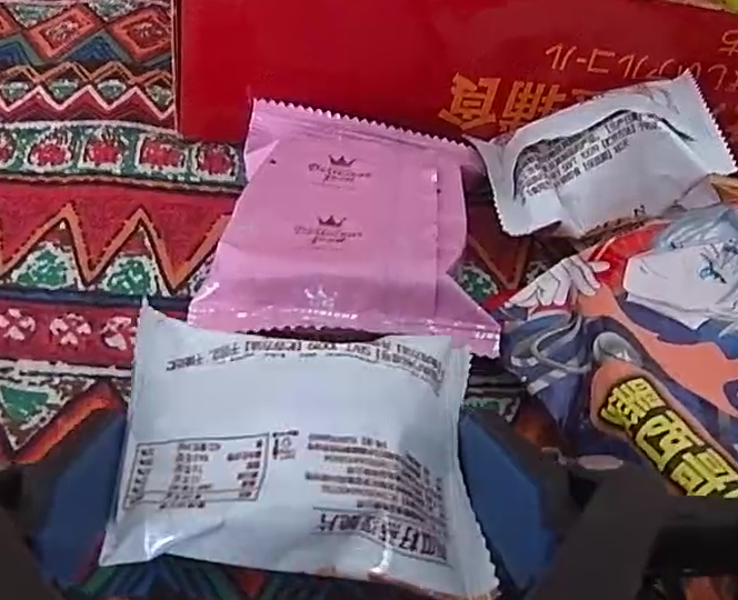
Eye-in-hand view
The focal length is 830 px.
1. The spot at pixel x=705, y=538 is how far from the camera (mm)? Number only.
93
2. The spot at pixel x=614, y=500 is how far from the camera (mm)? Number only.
96
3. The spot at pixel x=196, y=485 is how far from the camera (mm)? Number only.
139
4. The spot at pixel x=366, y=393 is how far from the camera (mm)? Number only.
151
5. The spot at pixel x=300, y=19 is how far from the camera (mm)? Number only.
238
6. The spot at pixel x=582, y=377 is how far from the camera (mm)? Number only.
176
